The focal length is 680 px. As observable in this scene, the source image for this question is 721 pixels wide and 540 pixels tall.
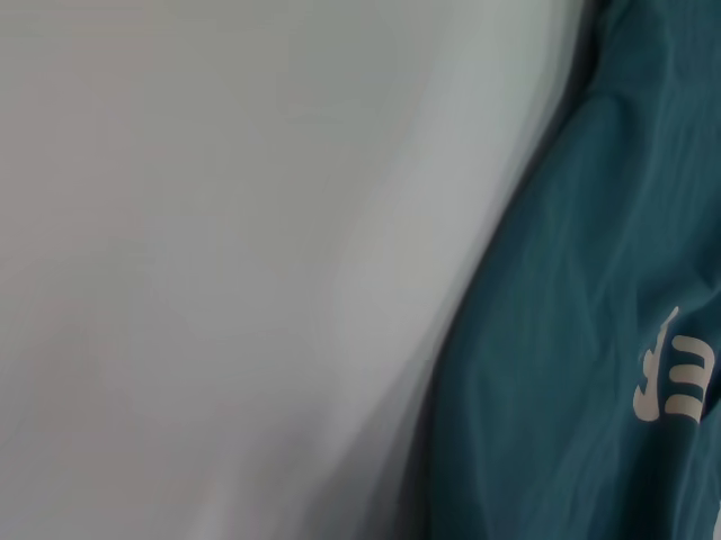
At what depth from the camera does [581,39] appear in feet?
0.879

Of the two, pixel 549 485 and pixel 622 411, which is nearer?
pixel 549 485

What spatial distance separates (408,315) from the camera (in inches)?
8.03

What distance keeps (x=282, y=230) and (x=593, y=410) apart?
0.575 ft

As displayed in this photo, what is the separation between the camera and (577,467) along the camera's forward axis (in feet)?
0.912

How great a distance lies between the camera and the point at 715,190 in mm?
421

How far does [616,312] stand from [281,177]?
0.185 m

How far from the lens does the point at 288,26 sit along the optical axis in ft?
0.502

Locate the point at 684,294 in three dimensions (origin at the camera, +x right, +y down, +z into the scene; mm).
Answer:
(177, 10, 371)

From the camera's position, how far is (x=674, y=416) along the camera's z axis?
36.2 centimetres

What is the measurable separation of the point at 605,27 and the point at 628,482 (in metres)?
0.213

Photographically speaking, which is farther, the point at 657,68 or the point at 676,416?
the point at 676,416

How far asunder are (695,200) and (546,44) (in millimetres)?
196

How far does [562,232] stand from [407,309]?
0.080 m

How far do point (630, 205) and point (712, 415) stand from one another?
0.217 m

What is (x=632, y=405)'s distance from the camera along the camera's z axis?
350 mm

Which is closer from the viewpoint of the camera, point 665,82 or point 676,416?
point 665,82

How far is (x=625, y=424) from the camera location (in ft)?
1.097

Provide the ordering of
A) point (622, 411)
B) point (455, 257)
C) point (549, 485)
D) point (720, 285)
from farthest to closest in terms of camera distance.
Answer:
point (720, 285), point (622, 411), point (549, 485), point (455, 257)

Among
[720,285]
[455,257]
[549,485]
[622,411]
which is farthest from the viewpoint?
[720,285]

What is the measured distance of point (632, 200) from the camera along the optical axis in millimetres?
275

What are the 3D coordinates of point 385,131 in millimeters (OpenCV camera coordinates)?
(9, -39, 185)

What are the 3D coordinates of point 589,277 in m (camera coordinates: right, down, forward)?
(0.092, 0.001, 0.267)
